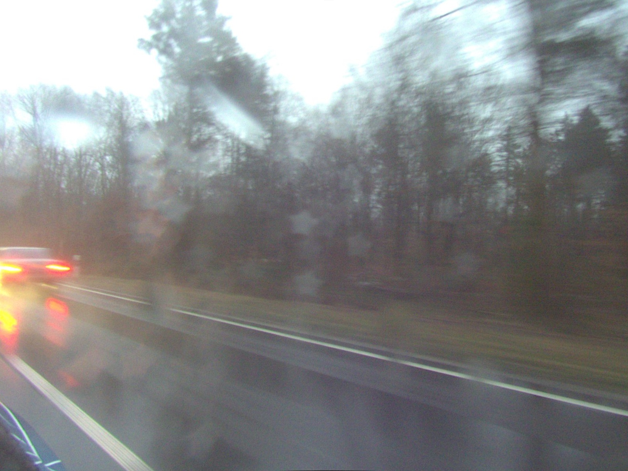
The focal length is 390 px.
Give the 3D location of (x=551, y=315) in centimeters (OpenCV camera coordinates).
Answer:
(621, 203, 998)

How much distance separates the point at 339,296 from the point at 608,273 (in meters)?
7.32

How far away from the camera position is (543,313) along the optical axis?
10339 mm

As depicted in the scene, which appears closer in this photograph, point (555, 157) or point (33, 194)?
point (555, 157)

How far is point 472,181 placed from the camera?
989 cm

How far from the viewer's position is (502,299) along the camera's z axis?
10004mm

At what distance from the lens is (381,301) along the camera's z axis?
41.4 ft

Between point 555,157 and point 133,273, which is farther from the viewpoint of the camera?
point 133,273

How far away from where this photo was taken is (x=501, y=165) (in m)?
10.3

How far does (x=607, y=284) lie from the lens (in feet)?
25.7

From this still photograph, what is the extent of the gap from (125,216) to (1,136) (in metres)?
46.9

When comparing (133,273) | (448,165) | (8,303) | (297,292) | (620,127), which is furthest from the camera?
(133,273)

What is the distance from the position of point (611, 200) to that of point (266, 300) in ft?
41.5

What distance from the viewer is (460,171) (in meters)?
10.2

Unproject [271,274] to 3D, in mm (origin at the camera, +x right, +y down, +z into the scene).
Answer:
(-1931, 1772, 18184)

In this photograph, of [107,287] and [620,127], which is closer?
[620,127]

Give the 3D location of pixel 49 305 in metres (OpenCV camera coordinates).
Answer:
(-7.33, 1.88, 11.21)

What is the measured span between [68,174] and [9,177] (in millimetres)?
13655

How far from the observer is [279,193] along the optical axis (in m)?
24.6

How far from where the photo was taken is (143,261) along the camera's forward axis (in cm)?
2613

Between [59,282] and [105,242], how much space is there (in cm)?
1799

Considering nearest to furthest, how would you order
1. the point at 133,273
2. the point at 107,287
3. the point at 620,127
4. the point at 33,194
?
the point at 620,127, the point at 107,287, the point at 133,273, the point at 33,194

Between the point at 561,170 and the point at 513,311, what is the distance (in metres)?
3.71
